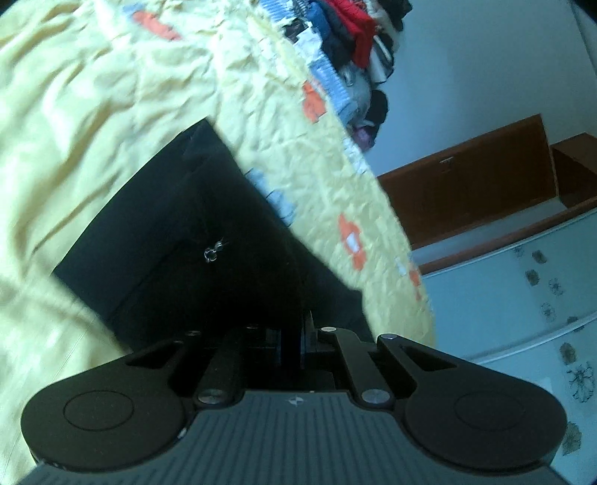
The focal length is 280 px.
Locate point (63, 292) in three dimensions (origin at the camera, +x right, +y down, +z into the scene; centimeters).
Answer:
(-11.8, 2.2, 10.3)

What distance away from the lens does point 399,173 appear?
229.3cm

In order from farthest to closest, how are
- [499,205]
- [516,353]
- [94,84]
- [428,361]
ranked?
[499,205]
[516,353]
[94,84]
[428,361]

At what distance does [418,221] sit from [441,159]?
63.5cm

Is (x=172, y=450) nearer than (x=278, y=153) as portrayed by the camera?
Yes

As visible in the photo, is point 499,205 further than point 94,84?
Yes

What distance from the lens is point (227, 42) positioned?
295 mm

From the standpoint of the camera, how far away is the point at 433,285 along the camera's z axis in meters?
1.50

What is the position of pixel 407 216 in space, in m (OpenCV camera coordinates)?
(1.057, -0.312, 2.455)

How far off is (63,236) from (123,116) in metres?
0.10

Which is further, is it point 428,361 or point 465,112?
point 465,112

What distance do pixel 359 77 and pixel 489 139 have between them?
1.27 meters

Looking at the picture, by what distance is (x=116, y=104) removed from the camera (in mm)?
149

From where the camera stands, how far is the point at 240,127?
0.910ft

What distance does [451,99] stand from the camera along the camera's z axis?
70.93 inches

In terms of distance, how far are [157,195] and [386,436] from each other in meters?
0.17

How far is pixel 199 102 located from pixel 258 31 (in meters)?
0.33

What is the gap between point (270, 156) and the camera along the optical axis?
12.33 inches

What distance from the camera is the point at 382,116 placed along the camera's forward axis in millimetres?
2002

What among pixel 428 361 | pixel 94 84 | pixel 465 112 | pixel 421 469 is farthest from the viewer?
pixel 465 112

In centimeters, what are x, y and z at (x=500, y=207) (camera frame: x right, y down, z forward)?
(194.3, -39.6, 206.4)

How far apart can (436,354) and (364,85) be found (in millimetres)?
2084

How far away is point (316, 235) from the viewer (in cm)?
34.5
